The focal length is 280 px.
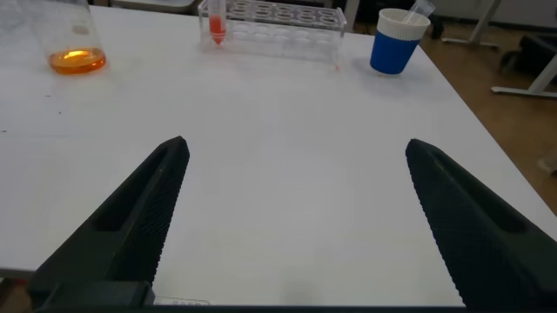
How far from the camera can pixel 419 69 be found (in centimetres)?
52.2

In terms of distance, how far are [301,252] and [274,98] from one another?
0.239m

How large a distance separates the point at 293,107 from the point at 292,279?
24.2cm

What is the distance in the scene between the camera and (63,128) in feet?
1.069

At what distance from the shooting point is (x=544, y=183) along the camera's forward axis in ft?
4.541

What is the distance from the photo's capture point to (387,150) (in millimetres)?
348

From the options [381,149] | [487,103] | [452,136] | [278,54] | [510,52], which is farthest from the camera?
[510,52]

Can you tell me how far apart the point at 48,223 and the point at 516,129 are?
7.332 feet

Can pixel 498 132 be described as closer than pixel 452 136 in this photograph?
No

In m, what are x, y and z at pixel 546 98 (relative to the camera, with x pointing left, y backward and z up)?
(-1.968, -2.039, 0.444)

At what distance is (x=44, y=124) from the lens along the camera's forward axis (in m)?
0.326

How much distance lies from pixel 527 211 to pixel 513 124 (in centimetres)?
191.4

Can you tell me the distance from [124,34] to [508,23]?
166.79 inches

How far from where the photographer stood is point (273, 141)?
1.124 ft

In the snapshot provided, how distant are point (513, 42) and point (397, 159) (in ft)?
12.057

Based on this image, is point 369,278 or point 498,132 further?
point 498,132

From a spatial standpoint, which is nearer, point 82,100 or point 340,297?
point 340,297

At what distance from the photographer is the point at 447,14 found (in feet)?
10.492

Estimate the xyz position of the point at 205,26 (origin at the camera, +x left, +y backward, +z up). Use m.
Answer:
(0.124, -0.497, 0.236)

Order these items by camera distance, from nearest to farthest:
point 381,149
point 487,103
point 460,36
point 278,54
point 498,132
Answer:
point 381,149 < point 278,54 < point 498,132 < point 487,103 < point 460,36

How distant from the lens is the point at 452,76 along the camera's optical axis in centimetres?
216.6

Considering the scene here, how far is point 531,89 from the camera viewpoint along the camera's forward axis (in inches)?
77.72

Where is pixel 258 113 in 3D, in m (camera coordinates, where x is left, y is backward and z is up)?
(0.024, -0.380, 0.062)
